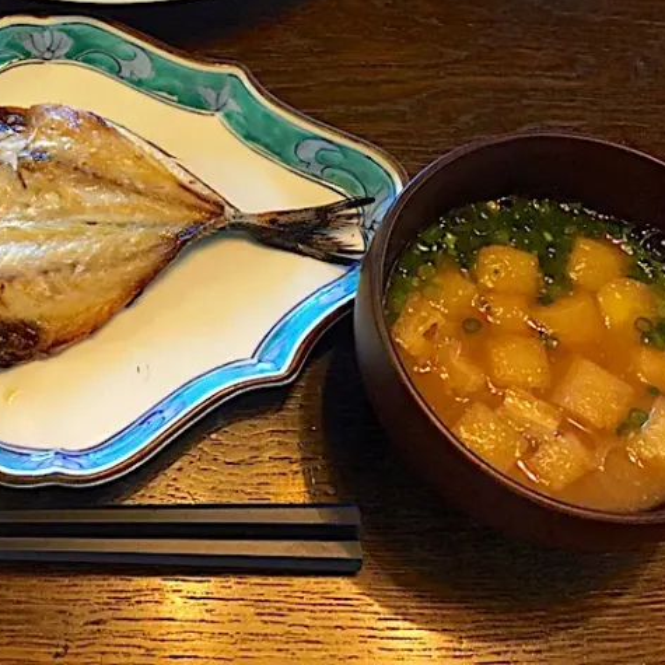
The actual distance between the fried tofu cube seen at (594,395) and the black chopstick seen at (3,552) is close to 161 mm.
The fried tofu cube seen at (594,395) is roughly 19 mm across.
